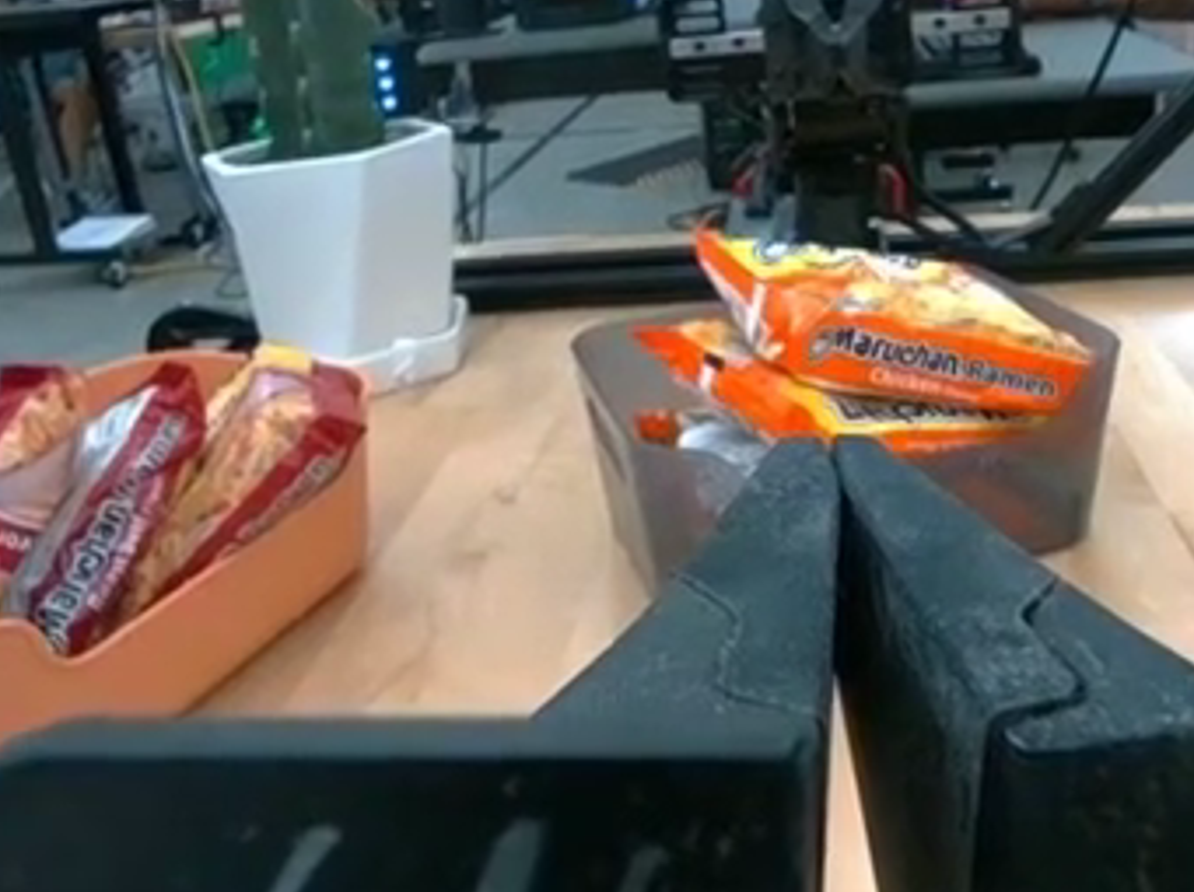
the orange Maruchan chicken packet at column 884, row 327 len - 5.3 in
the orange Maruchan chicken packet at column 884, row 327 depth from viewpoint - 16.0 in
